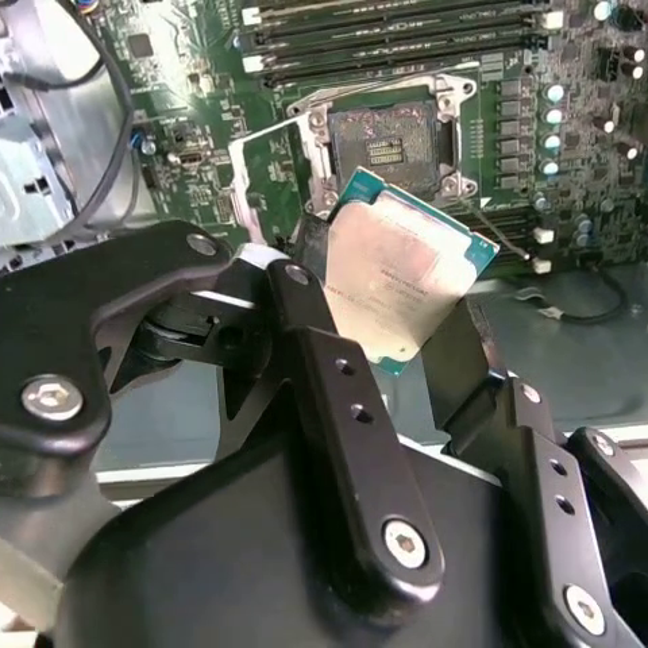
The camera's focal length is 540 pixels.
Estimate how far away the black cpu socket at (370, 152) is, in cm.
30.1
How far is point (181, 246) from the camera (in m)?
0.100
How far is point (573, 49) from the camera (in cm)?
27.3
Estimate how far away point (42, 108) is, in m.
0.309
